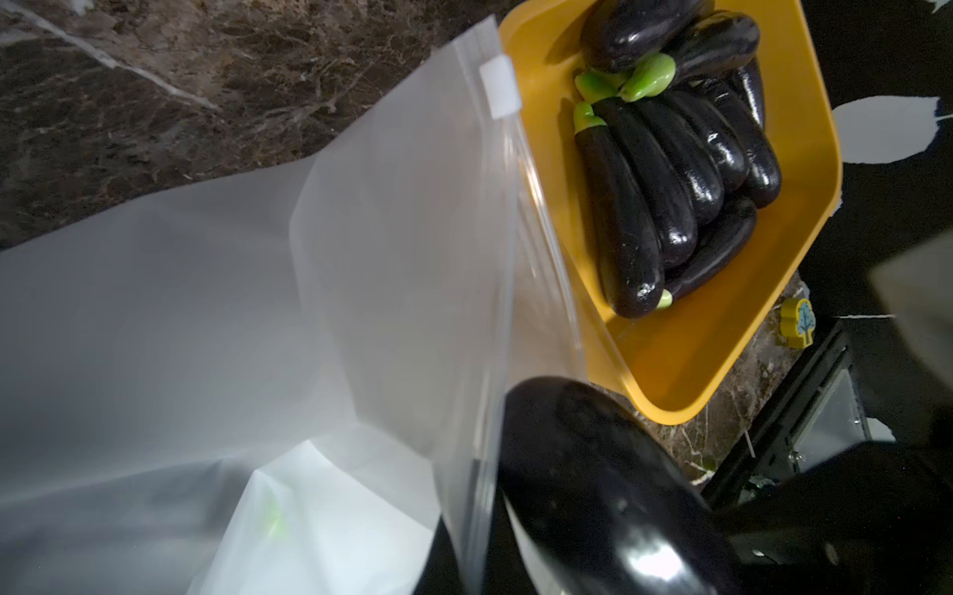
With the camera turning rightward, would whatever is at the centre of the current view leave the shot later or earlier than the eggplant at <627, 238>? Earlier.
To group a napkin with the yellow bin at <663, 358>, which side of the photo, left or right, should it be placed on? Right.
